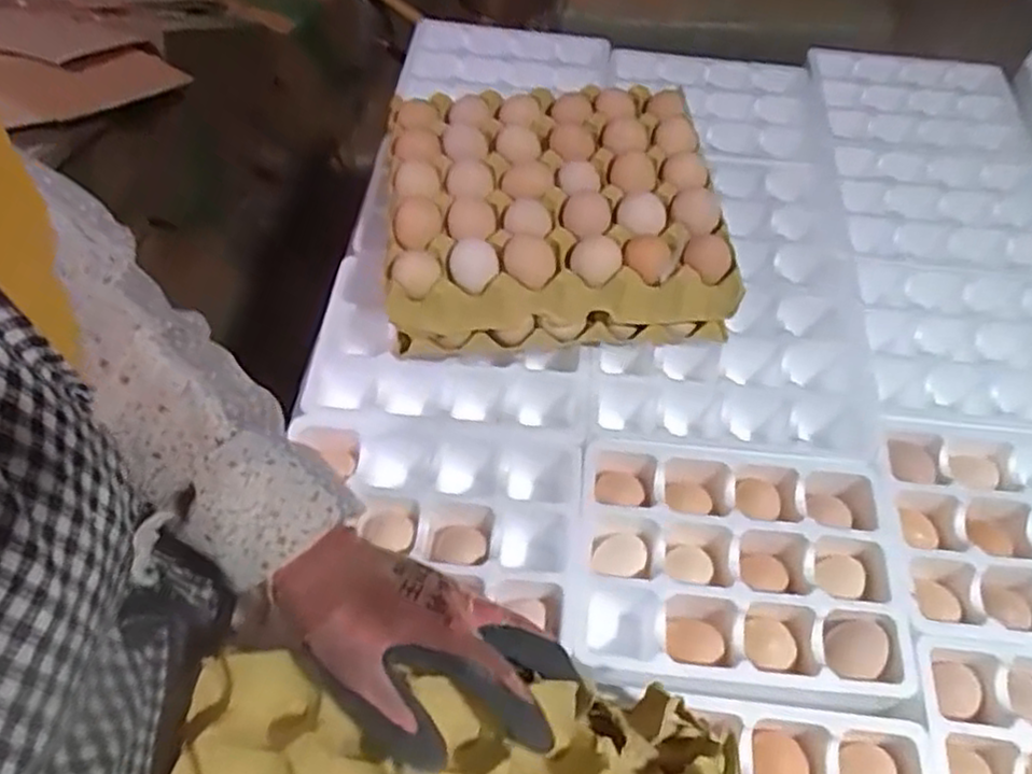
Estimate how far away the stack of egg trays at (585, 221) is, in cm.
67.7
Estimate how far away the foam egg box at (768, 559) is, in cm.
58.7
